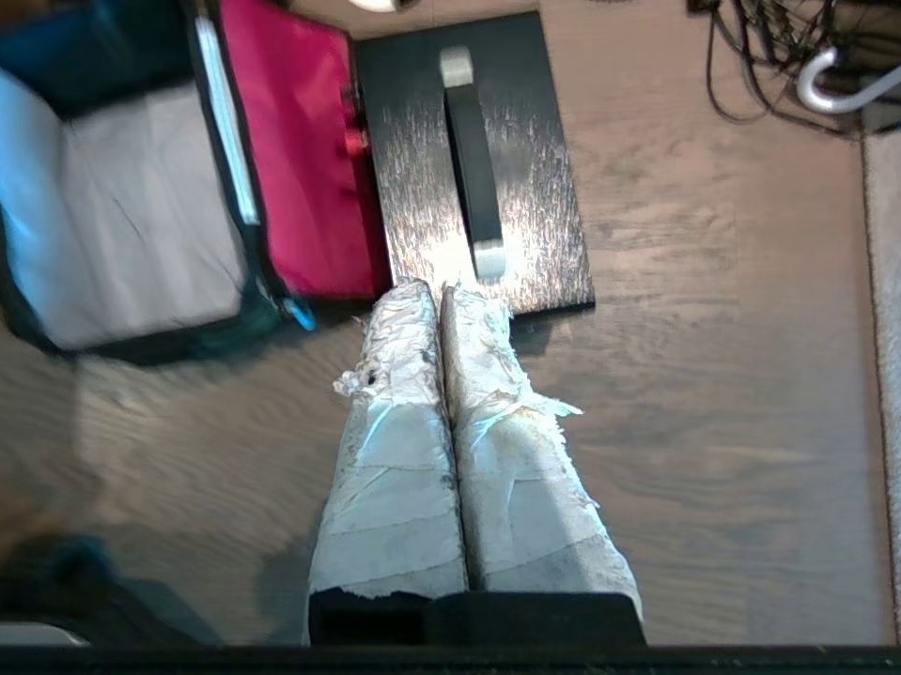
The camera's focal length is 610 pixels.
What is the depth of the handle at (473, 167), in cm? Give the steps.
Actual size ≈ 19.3 cm
Endpoints: (452, 48), (493, 280)
Size in pixels = √((493 − 452)² + (280 − 48)²) = 236 px
Distance from the camera = focal length × actual size / size in pixels = 610 × 19.3 / 236 = 49.9 cm
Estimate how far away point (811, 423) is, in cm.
59.0
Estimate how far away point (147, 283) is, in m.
0.615
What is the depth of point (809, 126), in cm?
61.0
